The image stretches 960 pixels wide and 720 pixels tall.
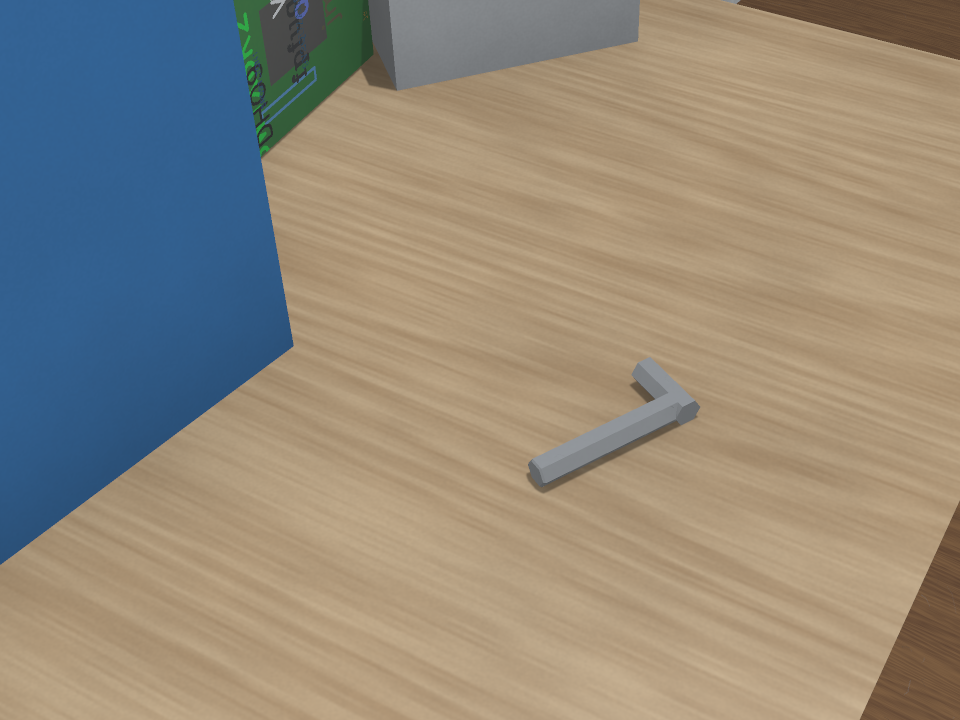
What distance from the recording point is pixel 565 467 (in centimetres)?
27.2

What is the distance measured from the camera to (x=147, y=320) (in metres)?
0.266

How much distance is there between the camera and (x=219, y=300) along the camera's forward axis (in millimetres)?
280

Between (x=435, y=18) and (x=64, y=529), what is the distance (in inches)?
6.48

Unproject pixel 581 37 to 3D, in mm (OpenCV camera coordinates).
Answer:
(27, -86, 380)

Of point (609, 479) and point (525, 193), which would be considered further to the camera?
point (525, 193)

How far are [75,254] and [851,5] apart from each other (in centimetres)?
212.1

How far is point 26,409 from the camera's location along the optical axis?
0.828ft

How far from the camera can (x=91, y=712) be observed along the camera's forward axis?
241 millimetres

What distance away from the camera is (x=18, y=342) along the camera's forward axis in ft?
0.801

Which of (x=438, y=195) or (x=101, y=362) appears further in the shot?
(x=438, y=195)

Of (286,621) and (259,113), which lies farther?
(259,113)

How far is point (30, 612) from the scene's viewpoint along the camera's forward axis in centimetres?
25.7

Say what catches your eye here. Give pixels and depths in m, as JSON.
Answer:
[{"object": "hex key", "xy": [621, 427], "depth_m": 0.277}]

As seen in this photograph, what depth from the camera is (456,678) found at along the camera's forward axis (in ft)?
0.798

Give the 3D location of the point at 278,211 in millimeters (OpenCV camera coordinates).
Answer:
(-48, -35, 338)

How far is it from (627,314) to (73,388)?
0.117 meters

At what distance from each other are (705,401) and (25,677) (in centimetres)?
13.9
